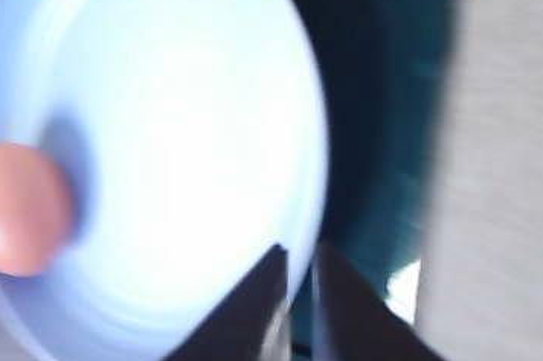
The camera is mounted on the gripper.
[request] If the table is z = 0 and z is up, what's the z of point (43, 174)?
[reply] approximately 22 millimeters
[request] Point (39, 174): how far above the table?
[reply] approximately 23 millimeters
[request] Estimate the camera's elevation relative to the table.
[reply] approximately 237 millimeters
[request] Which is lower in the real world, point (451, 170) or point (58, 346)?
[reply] point (451, 170)
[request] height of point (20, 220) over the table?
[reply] approximately 32 millimeters
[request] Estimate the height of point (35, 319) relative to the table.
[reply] approximately 24 millimeters
